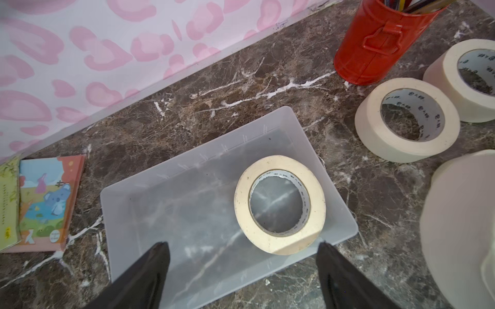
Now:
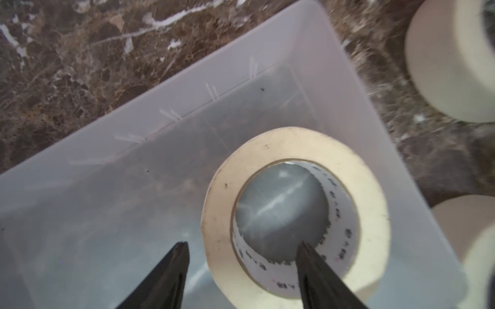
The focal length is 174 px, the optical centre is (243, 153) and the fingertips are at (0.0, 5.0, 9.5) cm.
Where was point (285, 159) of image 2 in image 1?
[276, 169]
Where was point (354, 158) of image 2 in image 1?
[308, 171]
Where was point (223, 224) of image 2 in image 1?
[245, 195]
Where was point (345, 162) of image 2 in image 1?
[304, 173]
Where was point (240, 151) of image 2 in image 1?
[255, 163]
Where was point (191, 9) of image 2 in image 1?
[244, 99]
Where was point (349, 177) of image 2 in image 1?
[306, 180]
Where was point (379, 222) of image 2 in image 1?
[320, 203]
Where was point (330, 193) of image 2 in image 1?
[301, 193]
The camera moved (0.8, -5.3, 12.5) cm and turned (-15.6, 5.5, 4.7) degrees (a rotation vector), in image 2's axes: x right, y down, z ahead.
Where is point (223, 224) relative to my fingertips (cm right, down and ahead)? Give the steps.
In image 1: (245, 195)
Lens distortion: small
With the camera's turn undone = (245, 195) rotated by (15.6, -5.5, -4.7) degrees = (230, 147)
Disparity in y = 147 - 224 = -77 px
Pixels from centre = 147 - 153 = -6 px
Depth = (focal length * move down - pixels from centre * move ahead) / disparity = (174 * (-5.3) - (-6) * 12.5) / (-77) = (-922.2 - (-75)) / (-77) = -847.2 / (-77) = 11.0 cm
Right of the camera: about -1.2 cm
Down from the camera: about 4.2 cm
From the fingertips = (right, down, depth) - fingertips = (-1.2, 4.2, 11.0) - (0.0, 5.0, 9.5) = (-1.2, -0.8, 1.5) cm
Between the fingers? no
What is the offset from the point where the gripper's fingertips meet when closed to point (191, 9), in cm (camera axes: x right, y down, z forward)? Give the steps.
In image 1: (244, 99)
Lens distortion: small
With the camera's turn undone = (244, 99) rotated by (15.6, -5.5, -4.7) degrees = (219, 41)
Disparity in y = 41 - 9 = 32 px
Pixels from centre = 41 - 153 = -112 px
Depth = (focal length * move down - pixels from centre * move ahead) / disparity = (174 * (-5.3) - (-112) * 12.5) / 32 = (-922.2 - (-1400)) / 32 = 477.8 / 32 = 14.9 cm
Right of the camera: about -4.4 cm
Down from the camera: about -11.6 cm
From the fingertips = (right, down, depth) - fingertips = (-4.4, -11.6, 14.9) - (0.0, 5.0, 9.5) = (-4.4, -16.6, 5.4) cm
Between the fingers? no
